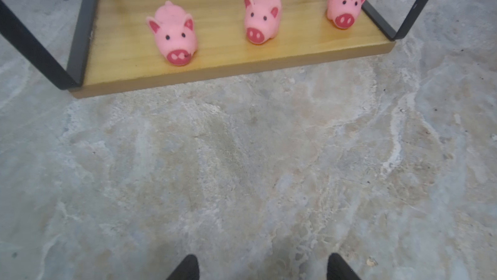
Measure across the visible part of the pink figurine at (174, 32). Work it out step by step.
True size ≈ 3.1 cm
Edge pixels: (155, 41), (193, 25)
Apparent size = √((193 − 155)² + (41 − 25)²) = 41 px
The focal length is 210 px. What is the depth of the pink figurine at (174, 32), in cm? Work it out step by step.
Distance from the camera = focal length × true size ÷ apparent size = 210 × 3.1 ÷ 41 = 15.9 cm
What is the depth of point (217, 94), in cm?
17.4
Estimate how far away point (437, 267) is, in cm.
12.1
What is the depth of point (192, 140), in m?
0.15
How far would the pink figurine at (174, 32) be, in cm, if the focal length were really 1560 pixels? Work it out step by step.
Distance from the camera = focal length × true size ÷ apparent size = 1560 × 3.1 ÷ 41 = 118.0 cm
